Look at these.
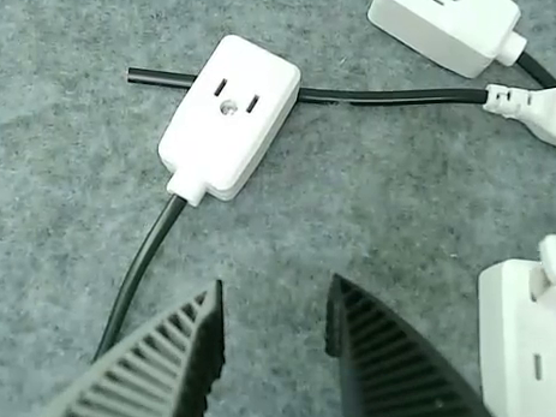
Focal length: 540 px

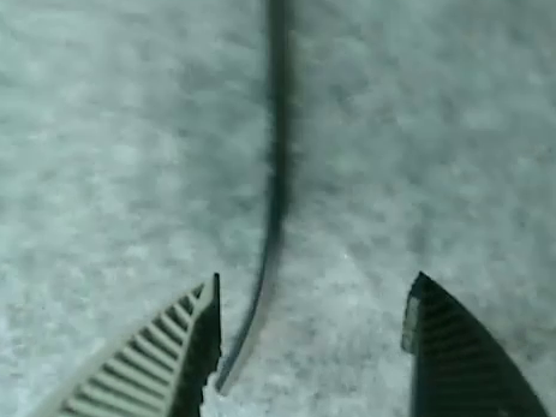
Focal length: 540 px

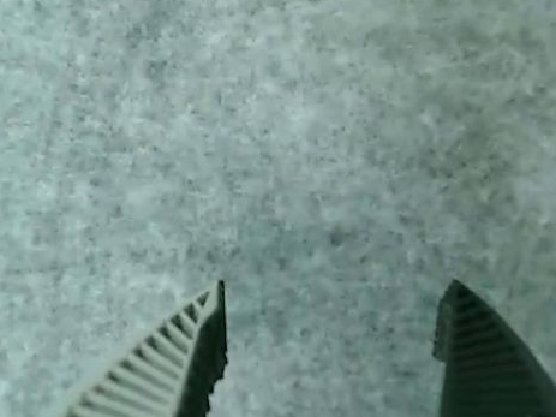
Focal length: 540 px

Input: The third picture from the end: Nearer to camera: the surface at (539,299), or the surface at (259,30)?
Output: surface at (539,299)
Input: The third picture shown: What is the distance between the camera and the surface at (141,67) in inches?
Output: 4.8
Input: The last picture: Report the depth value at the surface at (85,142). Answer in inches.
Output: 4.9
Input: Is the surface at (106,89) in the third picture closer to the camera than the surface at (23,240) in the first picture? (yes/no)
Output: Yes
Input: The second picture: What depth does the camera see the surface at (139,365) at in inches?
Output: 3.7
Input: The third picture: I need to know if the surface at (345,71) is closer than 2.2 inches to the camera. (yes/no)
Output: No
